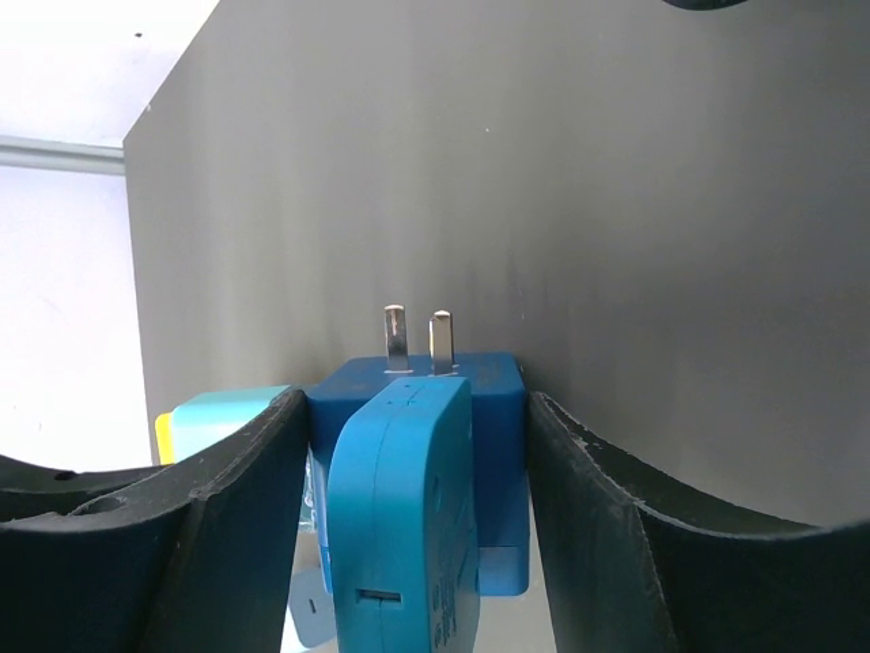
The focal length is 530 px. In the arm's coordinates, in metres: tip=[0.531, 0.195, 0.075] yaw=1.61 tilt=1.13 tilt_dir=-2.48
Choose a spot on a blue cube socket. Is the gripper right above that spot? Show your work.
Blue cube socket: at (494, 374)
Going straight down, the gripper lands at: (421, 403)
Offset right in the image: about 0.008 m
Offset up in the image: about 0.008 m
Image right, in the arm's axes = (cos(yaw), sin(yaw)) = (cos(1.61), sin(1.61)) = (-0.039, 0.999)
Image up, in the arm's axes = (-sin(yaw), cos(yaw)) = (-0.999, -0.039)
Move = offset right * image right + offset up * image up = 0.008 * (-0.039, 0.999) + 0.008 * (-0.999, -0.039) = (-0.008, 0.008) m
New position = tip + move = (0.531, 0.195) + (-0.008, 0.008) = (0.523, 0.203) m
Distance to move = sqrt((-0.008)^2 + 0.008^2) = 0.011 m
Lined up (within 0.02 m)? 0.011 < 0.02, so yes
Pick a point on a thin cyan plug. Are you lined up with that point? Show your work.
Thin cyan plug: at (394, 313)
Going straight down, the gripper lands at: (421, 403)
Offset right in the image: about -0.022 m
Offset up in the image: about 0.025 m
Image right, in the arm's axes = (cos(yaw), sin(yaw)) = (cos(1.61), sin(1.61)) = (-0.039, 0.999)
Image up, in the arm's axes = (-sin(yaw), cos(yaw)) = (-0.999, -0.039)
Move = offset right * image right + offset up * image up = -0.022 * (-0.039, 0.999) + 0.025 * (-0.999, -0.039) = (-0.024, -0.023) m
New position = tip + move = (0.531, 0.195) + (-0.024, -0.023) = (0.507, 0.172) m
Distance to move = sqrt((-0.024)^2 + (-0.023)^2) = 0.033 m
Lined up (within 0.02 m)? 0.033 >= 0.02, so no
